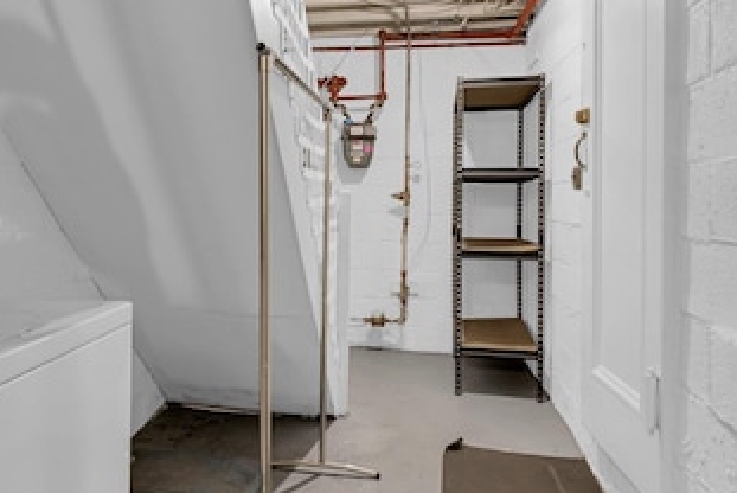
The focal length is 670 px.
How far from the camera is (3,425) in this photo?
0.59m

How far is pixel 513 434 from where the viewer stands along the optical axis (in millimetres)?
2901

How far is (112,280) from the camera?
2.13 metres

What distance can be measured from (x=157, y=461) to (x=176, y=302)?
57 cm

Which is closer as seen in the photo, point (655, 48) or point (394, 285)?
point (655, 48)

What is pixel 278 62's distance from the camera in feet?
4.82

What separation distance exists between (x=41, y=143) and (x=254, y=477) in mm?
1295

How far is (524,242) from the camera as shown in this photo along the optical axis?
150 inches

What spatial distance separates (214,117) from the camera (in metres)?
1.58

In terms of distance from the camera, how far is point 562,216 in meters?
3.20

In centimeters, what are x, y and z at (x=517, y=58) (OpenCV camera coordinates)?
(86, -114, 417)

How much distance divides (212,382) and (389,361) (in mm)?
1525

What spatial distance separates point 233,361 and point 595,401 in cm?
123

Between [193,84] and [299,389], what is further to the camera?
[299,389]

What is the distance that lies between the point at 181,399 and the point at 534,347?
1738 millimetres

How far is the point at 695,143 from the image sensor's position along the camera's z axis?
5.21 feet

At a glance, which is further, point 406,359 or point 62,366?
point 406,359

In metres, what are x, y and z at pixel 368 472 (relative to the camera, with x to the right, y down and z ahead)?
(-0.02, 0.76, 2.34)

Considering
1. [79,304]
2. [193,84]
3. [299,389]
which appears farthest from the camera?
[299,389]

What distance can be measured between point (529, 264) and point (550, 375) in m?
0.82

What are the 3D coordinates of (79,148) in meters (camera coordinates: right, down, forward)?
(-0.77, -0.26, 1.65)

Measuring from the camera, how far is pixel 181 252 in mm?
1993

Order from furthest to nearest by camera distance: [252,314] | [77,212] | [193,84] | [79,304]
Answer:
[252,314], [77,212], [193,84], [79,304]
